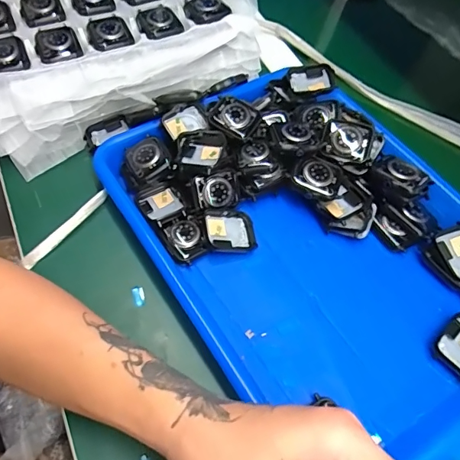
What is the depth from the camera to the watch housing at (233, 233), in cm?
36.3
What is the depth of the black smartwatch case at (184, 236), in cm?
35.7
